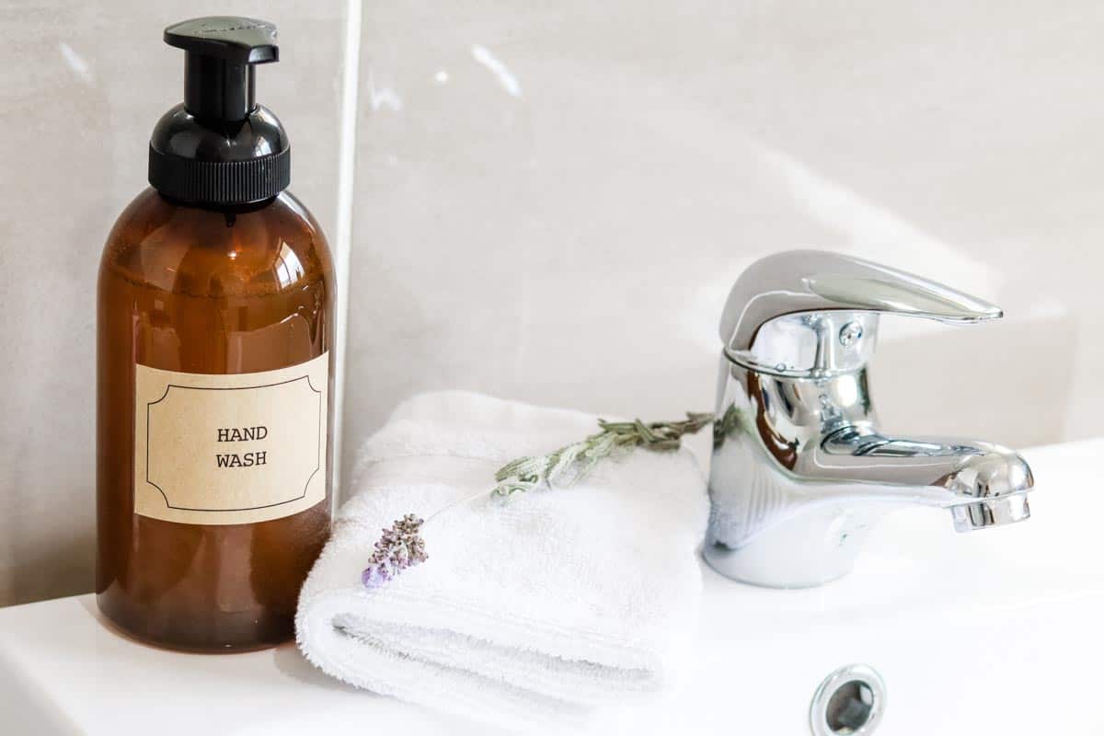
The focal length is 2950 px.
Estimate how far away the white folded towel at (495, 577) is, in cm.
88.1
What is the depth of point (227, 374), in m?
0.86
